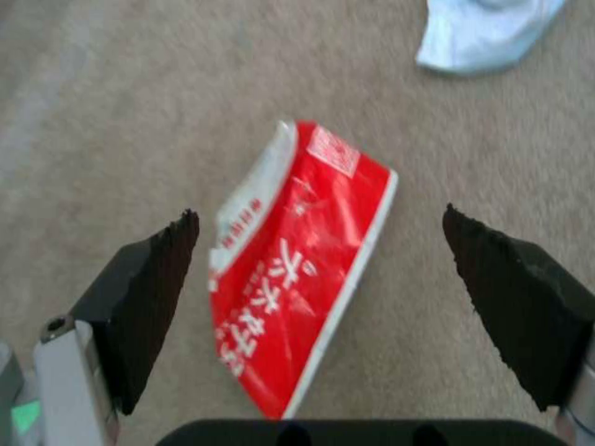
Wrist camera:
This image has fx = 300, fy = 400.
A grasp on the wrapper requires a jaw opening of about 0.094m.
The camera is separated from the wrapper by 0.210m.
